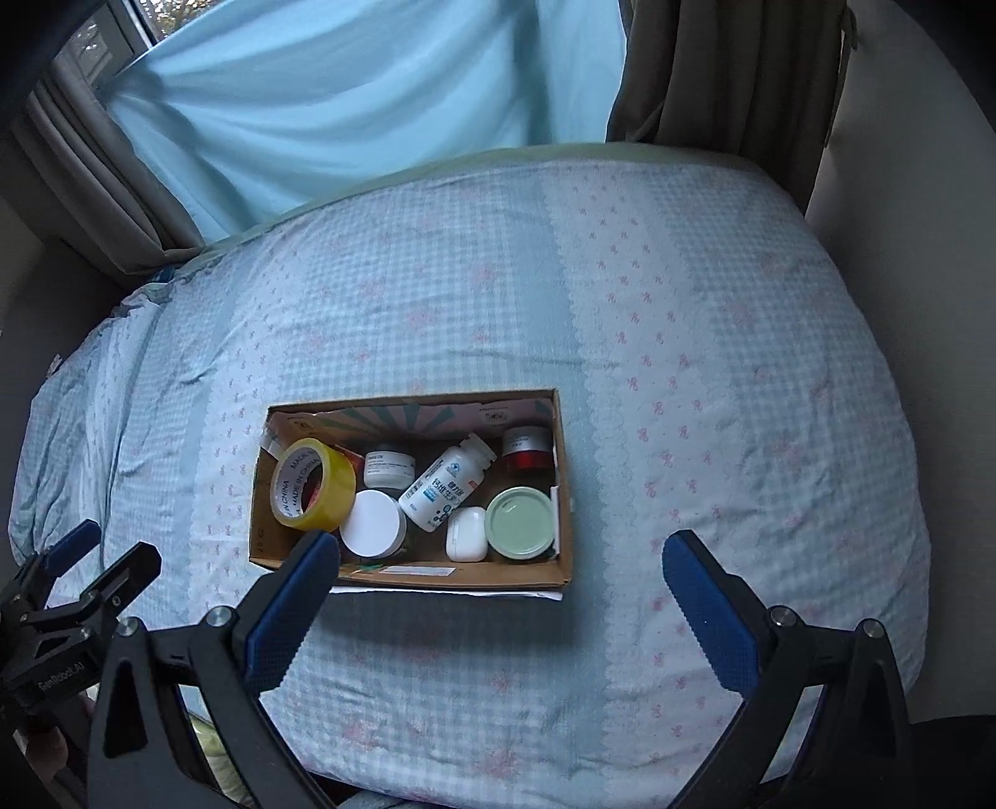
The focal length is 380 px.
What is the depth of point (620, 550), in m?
0.350
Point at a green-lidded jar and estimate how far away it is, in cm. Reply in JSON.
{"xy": [521, 521], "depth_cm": 33.8}
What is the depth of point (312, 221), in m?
0.611
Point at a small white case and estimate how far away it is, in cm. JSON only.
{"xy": [465, 533], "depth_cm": 35.4}
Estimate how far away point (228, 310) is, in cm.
57.7
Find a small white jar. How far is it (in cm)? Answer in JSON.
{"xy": [388, 467], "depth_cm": 36.4}
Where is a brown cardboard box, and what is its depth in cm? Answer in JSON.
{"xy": [261, 541], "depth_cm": 32.0}
